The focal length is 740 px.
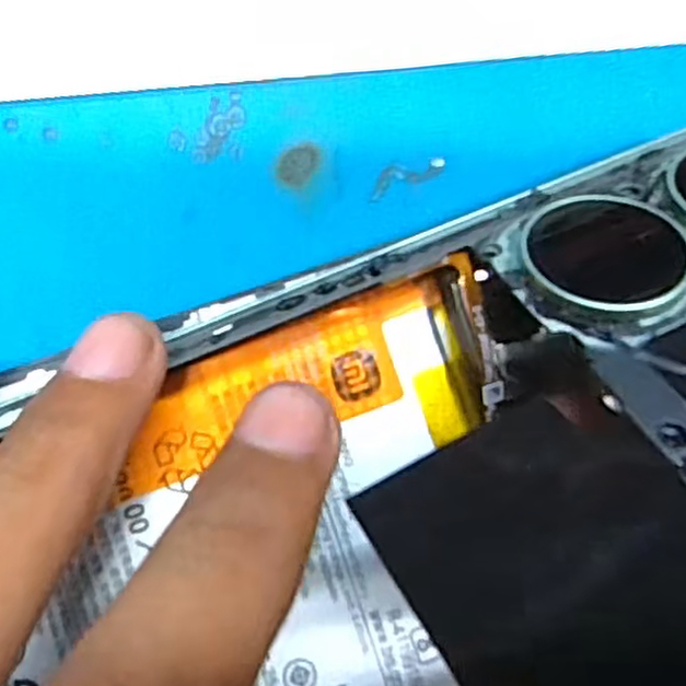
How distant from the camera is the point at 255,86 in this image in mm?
109

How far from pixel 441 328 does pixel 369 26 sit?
4.8 centimetres

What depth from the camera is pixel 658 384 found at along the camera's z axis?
8.7cm

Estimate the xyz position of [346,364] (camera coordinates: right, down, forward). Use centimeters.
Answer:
(0.0, 0.3, 10.5)

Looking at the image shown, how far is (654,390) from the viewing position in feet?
0.283

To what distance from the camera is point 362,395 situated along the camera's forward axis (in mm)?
106

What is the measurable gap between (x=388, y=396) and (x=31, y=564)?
0.054m

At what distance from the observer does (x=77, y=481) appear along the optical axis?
0.240 feet

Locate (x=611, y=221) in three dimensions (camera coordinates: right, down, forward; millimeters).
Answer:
(34, -16, 98)

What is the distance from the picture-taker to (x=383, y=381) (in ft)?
0.350

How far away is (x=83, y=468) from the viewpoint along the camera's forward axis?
0.074 meters

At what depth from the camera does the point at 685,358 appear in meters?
0.088

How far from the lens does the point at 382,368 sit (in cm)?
10.6

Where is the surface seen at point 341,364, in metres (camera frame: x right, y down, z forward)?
(-0.001, 0.003, 0.105)
